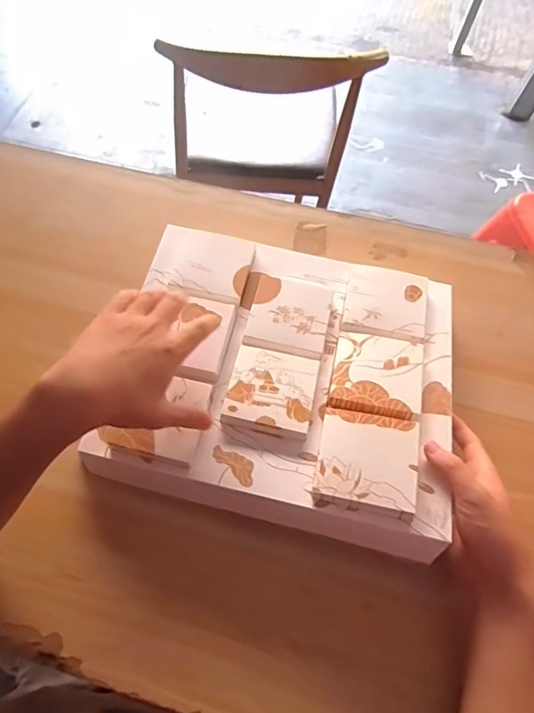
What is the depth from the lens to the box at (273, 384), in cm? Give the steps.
Edges: (79, 441), (450, 541)
Actual size parallel to the image plane ≈ 39.8 cm
Size in the image = sqrt((450 - 79)^2 + (541 - 441)^2) = 384 px
Focal length ≈ 490 px
Distance from the camera = focal length * actual size / size in the image = 490 * 39.8 / 384 = 50.8 cm
